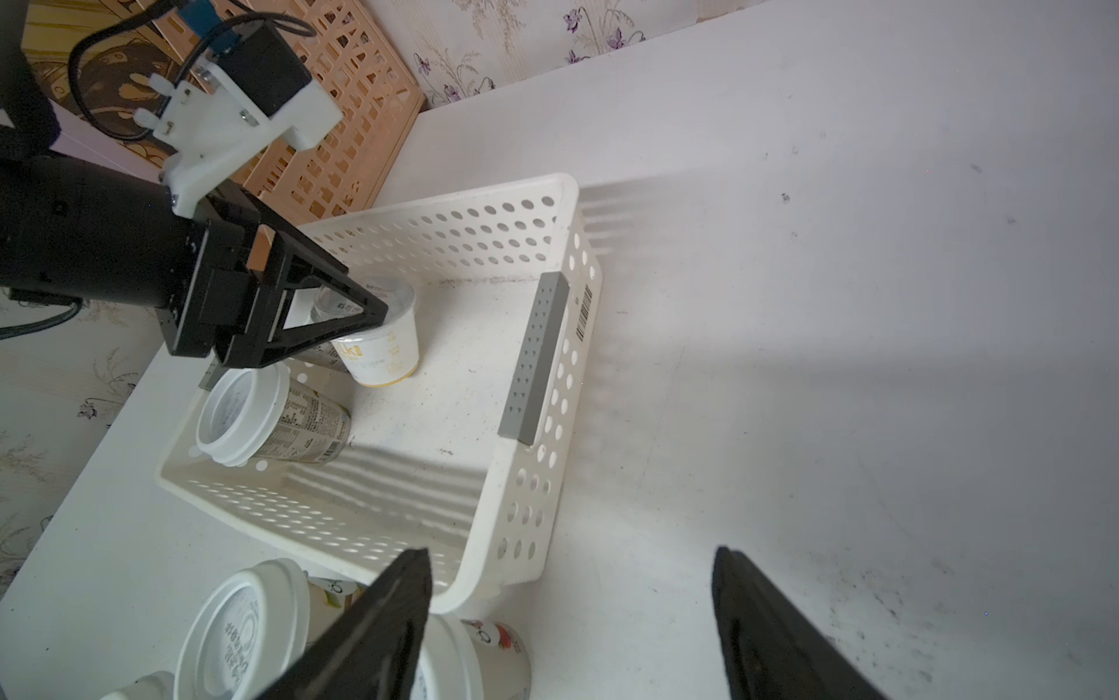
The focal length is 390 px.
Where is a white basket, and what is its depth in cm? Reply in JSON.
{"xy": [437, 485], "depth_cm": 27.4}
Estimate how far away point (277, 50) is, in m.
0.185
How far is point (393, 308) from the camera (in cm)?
29.0
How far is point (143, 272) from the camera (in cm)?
18.4
